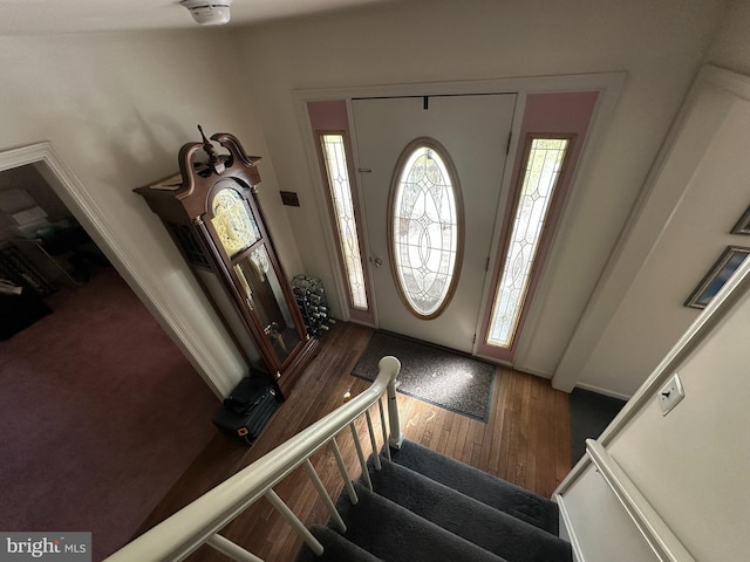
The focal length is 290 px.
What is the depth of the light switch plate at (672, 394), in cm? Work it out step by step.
Edges: (675, 373), (663, 415)
Physical size ≈ 13.6 cm
Size in pixels = √((675 - 663)² + (415 - 373)²) = 44 px
Distance from the camera = focal length × physical size / size in pixels = 290 × 13.6 / 44 = 89.6 cm
